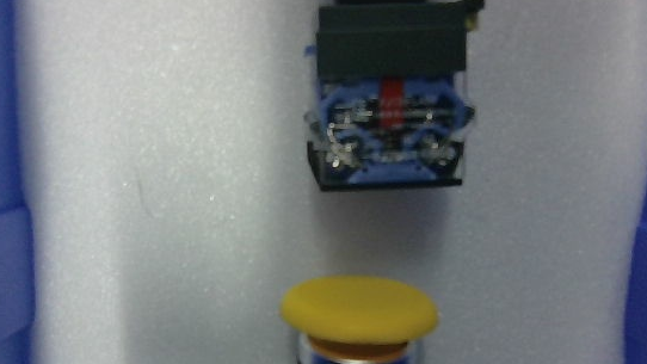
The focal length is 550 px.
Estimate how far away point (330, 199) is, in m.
0.153
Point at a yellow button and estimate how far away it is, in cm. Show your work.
Position in the image: (337, 308)
Opposite edges: (281, 306), (437, 313)
Apparent size = √((437 - 281)² + (313 - 306)²) = 156 px
True size ≈ 3.9 cm
Distance = focal length × true size / apparent size = 550 × 3.9 / 156 = 13.8 cm
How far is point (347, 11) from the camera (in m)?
0.116
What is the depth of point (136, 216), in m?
0.152
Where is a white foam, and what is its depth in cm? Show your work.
Position in the image: (180, 210)
Opposite edges: (35, 221), (635, 221)
Apparent size = 635 - 35 = 600 px
True size ≈ 16.6 cm
Distance = focal length × true size / apparent size = 550 × 16.6 / 600 = 15.2 cm
